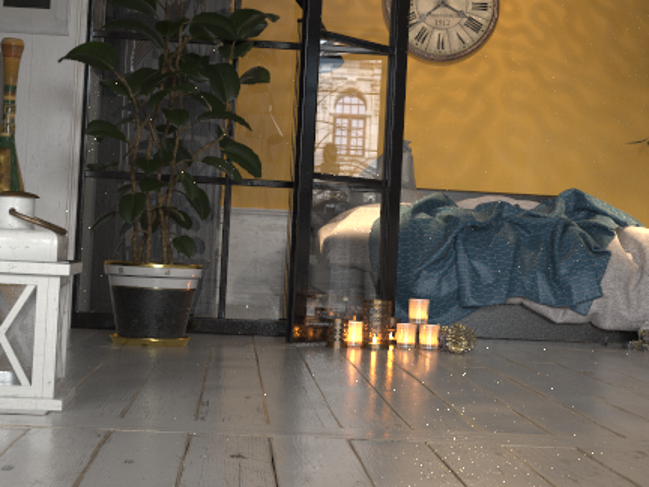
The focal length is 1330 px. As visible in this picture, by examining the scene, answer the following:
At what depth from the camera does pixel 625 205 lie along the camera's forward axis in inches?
329

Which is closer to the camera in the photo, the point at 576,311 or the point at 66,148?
the point at 66,148

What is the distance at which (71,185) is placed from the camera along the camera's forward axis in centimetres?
542

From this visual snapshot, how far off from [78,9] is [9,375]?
2744mm

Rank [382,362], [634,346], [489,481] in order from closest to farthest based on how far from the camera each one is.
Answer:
[489,481]
[382,362]
[634,346]

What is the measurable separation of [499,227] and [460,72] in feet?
7.37

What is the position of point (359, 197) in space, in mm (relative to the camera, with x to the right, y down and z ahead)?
(144, -186, 5386)

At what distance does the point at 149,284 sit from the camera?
4727 mm

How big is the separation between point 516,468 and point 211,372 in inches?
64.9

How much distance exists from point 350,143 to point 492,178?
10.2ft

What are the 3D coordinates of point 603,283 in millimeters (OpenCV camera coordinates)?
(1263, 180, 5999)

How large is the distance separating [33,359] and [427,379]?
4.76 feet

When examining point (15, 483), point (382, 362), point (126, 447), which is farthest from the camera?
point (382, 362)

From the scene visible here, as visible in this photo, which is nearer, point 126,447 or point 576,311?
point 126,447

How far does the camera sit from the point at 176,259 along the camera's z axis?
5.52 metres

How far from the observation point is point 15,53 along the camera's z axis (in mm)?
5096

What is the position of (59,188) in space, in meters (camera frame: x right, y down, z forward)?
(-1.06, -0.22, 5.34)

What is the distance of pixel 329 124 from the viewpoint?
17.1ft

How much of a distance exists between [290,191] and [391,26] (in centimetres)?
80

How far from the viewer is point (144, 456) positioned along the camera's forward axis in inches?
94.4

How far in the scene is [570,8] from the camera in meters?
8.32

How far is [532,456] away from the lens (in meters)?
2.62

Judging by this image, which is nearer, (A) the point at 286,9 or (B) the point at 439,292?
(A) the point at 286,9
